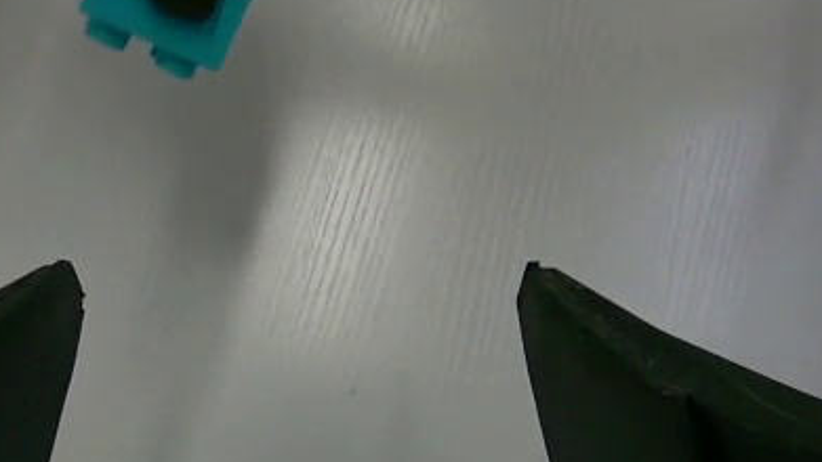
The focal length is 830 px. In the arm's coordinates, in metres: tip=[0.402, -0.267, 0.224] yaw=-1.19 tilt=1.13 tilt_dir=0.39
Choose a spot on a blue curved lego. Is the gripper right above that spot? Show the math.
Blue curved lego: pixel (122, 13)
Going straight down, the gripper lands at: (326, 357)
Offset right in the image: about -0.037 m
Offset up in the image: about 0.058 m
Image right, in the arm's axes = (cos(yaw), sin(yaw)) = (cos(-1.19), sin(-1.19)) = (0.372, -0.928)
Image up, in the arm's axes = (-sin(yaw), cos(yaw)) = (0.928, 0.372)
Move = offset right * image right + offset up * image up = -0.037 * (0.372, -0.928) + 0.058 * (0.928, 0.372) = (0.040, 0.056) m
New position = tip + move = (0.402, -0.267) + (0.040, 0.056) = (0.442, -0.211) m
Distance to move = sqrt(0.040^2 + 0.056^2) = 0.069 m
Lined up (within 0.02 m)? 0.069 >= 0.02, so no
